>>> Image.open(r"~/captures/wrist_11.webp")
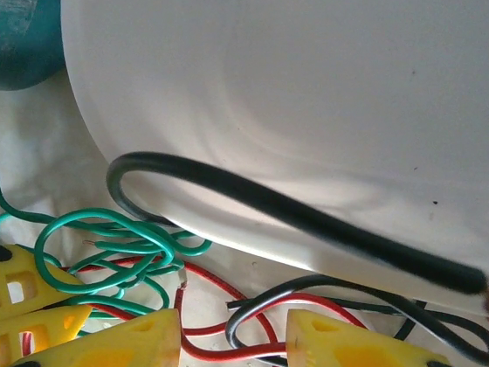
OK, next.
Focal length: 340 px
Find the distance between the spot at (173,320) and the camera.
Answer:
82 mm
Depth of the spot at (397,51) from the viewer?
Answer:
119 mm
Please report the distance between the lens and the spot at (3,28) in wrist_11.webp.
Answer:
105 mm
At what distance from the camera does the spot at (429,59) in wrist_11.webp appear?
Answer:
118 mm
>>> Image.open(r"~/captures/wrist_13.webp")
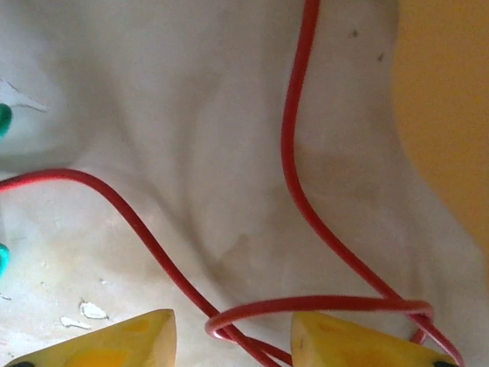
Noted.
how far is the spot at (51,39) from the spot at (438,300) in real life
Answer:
128 mm
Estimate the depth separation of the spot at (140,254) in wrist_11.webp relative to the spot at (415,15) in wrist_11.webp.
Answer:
32 mm
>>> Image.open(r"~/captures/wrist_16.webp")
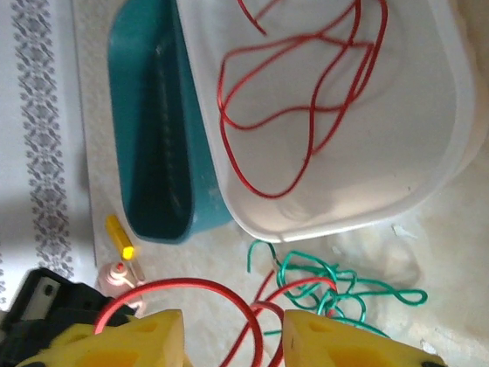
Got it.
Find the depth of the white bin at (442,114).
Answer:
190 mm
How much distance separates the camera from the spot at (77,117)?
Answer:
764 mm
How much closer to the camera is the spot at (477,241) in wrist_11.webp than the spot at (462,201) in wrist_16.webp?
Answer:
67 mm
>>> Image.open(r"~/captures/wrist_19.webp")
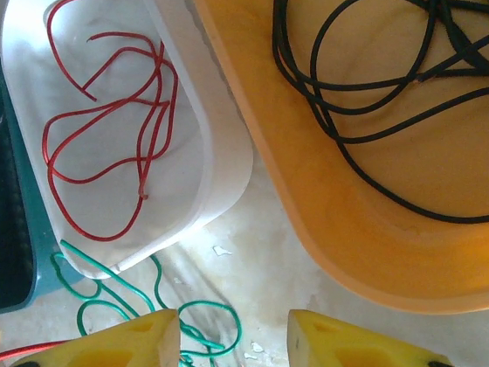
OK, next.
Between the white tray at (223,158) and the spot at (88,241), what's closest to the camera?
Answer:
The white tray at (223,158)
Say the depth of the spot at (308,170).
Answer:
169 mm
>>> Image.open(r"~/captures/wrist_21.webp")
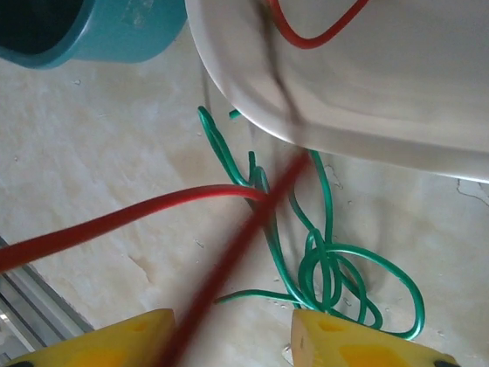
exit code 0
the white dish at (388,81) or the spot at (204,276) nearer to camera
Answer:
The white dish at (388,81)
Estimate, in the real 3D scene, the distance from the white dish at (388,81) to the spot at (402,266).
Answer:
75 mm
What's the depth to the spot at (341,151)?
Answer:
85 mm
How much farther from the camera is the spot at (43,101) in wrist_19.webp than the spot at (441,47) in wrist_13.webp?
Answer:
210 mm
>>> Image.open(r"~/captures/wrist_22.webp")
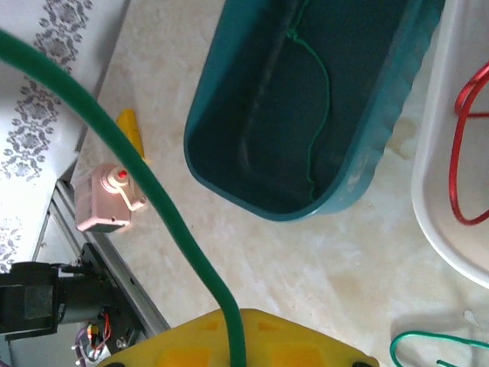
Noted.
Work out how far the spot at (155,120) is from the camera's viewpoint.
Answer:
466 mm
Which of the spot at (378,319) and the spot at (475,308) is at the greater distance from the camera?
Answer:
The spot at (378,319)
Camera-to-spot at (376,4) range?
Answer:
268 mm
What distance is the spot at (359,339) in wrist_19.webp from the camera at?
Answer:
72 mm
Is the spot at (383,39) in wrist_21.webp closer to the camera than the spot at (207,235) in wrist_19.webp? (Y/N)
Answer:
Y
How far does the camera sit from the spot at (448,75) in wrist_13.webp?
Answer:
81 mm
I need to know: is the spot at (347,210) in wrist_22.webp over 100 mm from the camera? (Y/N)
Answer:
Y
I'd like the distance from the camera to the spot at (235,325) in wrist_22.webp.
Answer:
66 mm
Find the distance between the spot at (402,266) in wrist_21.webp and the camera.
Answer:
144 mm
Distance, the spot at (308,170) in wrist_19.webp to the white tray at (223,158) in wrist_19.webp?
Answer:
43 mm
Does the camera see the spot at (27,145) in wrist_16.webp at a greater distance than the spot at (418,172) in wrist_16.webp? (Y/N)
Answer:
Y
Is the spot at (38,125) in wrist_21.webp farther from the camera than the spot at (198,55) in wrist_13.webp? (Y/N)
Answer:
Y
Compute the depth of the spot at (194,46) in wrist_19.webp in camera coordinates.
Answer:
209 mm
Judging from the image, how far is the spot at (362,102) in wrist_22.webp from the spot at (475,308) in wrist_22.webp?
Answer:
155 mm
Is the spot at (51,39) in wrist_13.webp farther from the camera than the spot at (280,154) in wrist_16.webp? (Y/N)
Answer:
N
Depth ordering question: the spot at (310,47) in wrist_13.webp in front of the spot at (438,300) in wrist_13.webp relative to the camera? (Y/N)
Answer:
Y
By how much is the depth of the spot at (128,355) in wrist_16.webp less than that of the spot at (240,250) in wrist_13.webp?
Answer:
33 mm
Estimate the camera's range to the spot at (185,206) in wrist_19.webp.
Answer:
263 mm
